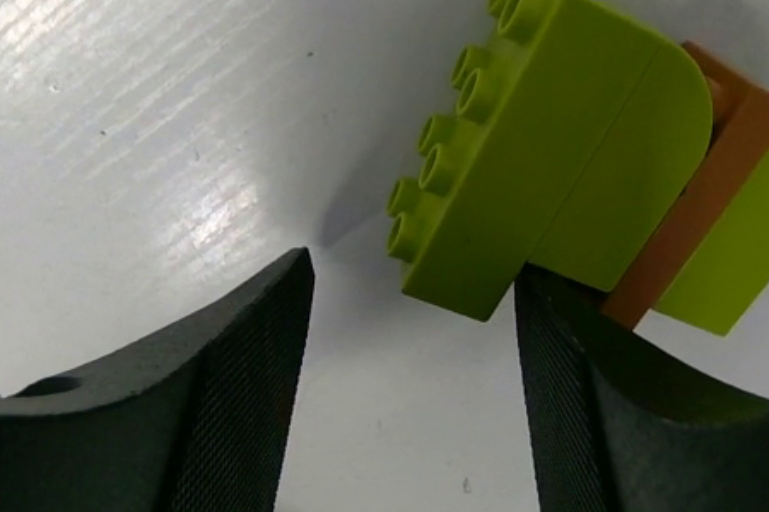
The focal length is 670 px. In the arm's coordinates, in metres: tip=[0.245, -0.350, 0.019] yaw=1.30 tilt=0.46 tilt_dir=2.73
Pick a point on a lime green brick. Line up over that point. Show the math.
Lime green brick: at (544, 89)
Spot straight below the gripper: (409, 242)
Gap right in the picture ≈ 0.021 m
Gap up in the picture ≈ 0.047 m
Picture right, in the arm's axes = (cos(yaw), sin(yaw)) = (cos(1.30), sin(1.30)) = (0.267, 0.964)
Picture up, in the arm's axes = (-sin(yaw), cos(yaw)) = (-0.964, 0.267)
Move = gap right × picture right + gap up × picture up = 0.021 × (0.267, 0.964) + 0.047 × (-0.964, 0.267) = (-0.040, 0.033) m
Target = tip + move = (0.245, -0.350) + (-0.040, 0.033) = (0.205, -0.317) m
Distance to move = √((-0.040)² + 0.033²) = 0.052 m
Lined up before moving (within 0.02 m)? 0.052 ≥ 0.02, so no
